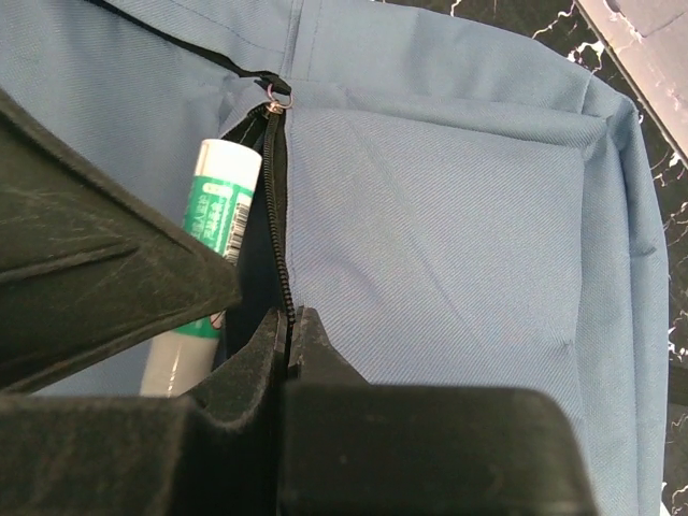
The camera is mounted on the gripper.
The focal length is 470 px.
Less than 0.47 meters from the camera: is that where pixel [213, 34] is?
yes
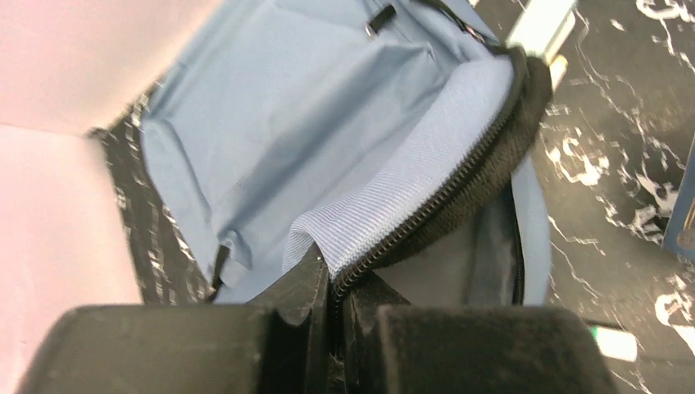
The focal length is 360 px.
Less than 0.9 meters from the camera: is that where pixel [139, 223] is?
yes
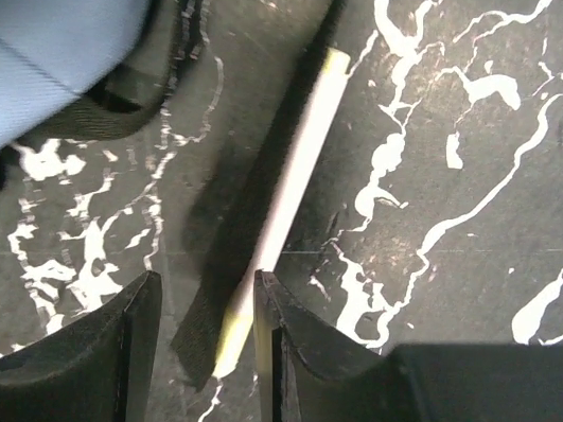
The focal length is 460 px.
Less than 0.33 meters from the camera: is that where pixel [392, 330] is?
yes
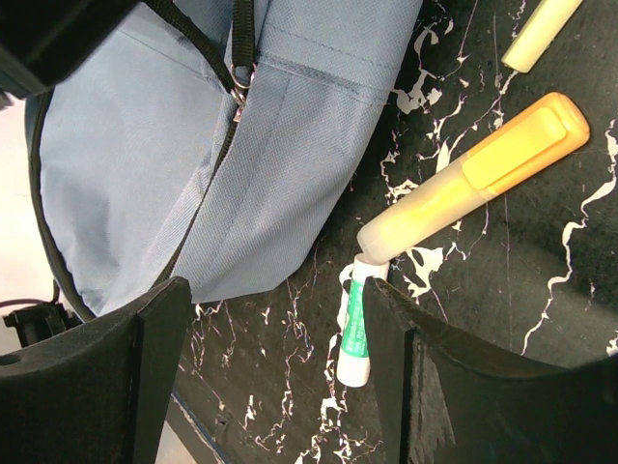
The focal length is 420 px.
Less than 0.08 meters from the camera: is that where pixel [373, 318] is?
no
